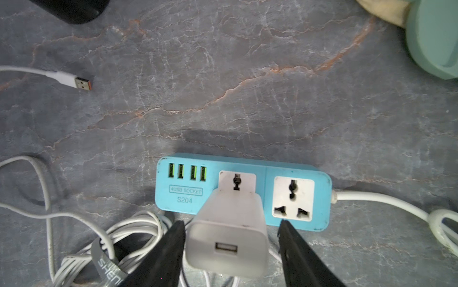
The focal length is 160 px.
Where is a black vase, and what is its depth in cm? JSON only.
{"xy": [74, 11], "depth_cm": 17.9}
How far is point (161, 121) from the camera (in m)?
0.185
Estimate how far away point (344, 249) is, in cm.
16.2
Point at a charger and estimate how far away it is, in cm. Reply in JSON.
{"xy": [226, 247], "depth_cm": 8.3}
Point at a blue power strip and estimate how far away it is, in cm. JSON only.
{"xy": [188, 172], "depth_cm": 15.0}
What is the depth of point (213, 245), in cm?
8.2
